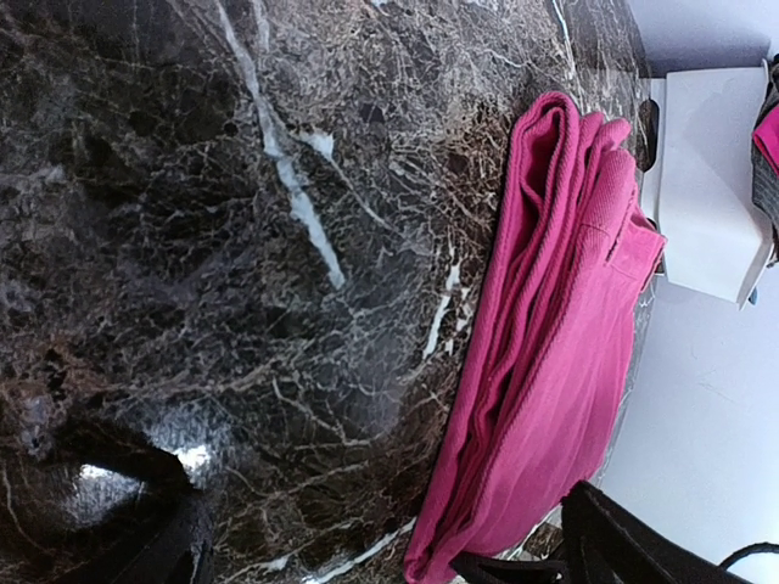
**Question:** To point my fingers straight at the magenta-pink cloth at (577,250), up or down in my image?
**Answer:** up

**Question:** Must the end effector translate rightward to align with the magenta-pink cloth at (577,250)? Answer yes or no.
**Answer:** yes

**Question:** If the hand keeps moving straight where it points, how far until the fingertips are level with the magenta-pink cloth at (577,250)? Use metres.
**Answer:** 0.09 m

